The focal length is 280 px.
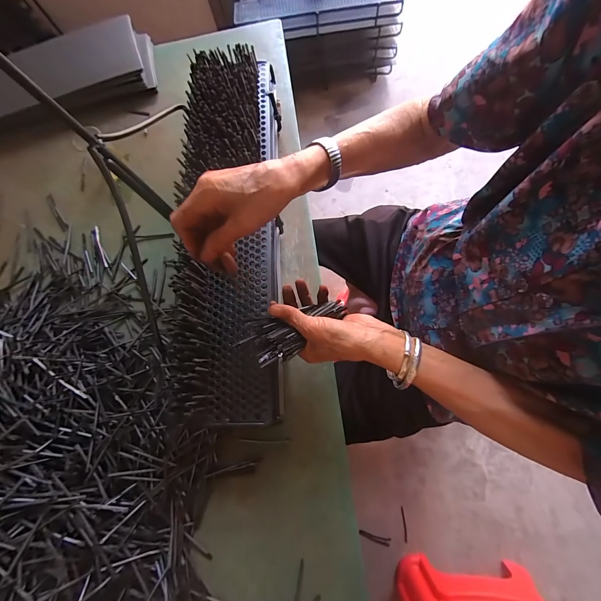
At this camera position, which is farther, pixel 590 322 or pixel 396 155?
pixel 396 155

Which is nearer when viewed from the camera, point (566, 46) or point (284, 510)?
point (566, 46)

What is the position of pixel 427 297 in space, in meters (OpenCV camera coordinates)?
(0.178, -0.004, 0.388)

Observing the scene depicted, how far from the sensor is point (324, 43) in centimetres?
113.9

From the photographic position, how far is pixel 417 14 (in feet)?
3.712

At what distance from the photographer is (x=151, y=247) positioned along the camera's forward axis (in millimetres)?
522

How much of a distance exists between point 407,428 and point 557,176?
0.415 m

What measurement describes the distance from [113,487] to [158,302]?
27.9 cm

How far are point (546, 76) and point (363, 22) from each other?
131.3 centimetres

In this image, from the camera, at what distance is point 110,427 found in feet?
1.356

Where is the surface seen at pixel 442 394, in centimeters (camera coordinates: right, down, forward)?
(14.8, 9.9, 28.9)

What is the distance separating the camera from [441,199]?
119.9 centimetres

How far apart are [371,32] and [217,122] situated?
1165 mm

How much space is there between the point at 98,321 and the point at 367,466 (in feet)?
2.828

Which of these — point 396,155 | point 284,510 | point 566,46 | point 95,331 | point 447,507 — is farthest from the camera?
point 447,507

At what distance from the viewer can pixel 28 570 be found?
307 millimetres

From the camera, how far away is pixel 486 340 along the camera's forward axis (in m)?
0.292

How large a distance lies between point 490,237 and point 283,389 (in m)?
0.335

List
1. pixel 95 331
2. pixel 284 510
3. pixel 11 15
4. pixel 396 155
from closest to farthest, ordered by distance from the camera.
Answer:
pixel 396 155 → pixel 284 510 → pixel 95 331 → pixel 11 15

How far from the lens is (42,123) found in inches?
23.05

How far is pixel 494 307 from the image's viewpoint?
27.7cm

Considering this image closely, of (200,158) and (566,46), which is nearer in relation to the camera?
(566,46)

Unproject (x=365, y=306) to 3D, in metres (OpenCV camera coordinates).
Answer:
(0.139, 0.013, 0.588)
